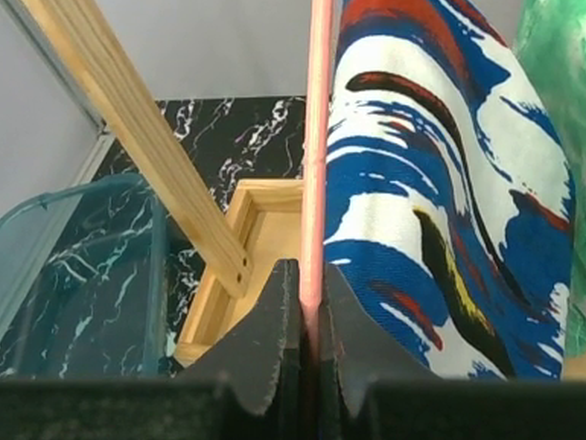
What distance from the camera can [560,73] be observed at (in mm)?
331

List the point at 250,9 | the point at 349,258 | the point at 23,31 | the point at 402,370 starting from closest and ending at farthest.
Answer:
the point at 402,370 → the point at 349,258 → the point at 250,9 → the point at 23,31

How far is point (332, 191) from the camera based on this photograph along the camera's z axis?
20.9 cm

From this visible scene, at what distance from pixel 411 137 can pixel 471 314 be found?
6.9 centimetres

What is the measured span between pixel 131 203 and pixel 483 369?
2.323 ft

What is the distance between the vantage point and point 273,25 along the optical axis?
2.616 ft

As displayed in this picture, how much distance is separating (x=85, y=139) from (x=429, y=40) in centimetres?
86.6

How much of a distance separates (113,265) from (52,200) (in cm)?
11.8

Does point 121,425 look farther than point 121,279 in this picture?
No

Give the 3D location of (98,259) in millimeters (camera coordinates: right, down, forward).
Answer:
(-258, 52, 804)

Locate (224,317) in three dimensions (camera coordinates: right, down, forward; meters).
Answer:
(-0.077, 0.109, 0.681)

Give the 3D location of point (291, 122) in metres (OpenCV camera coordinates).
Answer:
(-0.002, -0.142, 0.863)

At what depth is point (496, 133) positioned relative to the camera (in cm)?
28.3

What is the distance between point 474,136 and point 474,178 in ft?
0.074

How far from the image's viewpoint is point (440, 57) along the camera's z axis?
0.843ft

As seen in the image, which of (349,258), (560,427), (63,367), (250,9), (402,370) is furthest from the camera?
(250,9)

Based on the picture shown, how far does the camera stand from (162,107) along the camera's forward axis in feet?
3.193

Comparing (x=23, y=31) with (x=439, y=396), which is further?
(x=23, y=31)

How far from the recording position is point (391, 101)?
23.0 cm

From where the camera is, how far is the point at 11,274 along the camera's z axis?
2.573ft

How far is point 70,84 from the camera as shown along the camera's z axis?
0.962 meters

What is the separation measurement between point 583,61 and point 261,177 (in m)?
0.542

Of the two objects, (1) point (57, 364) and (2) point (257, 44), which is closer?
(1) point (57, 364)
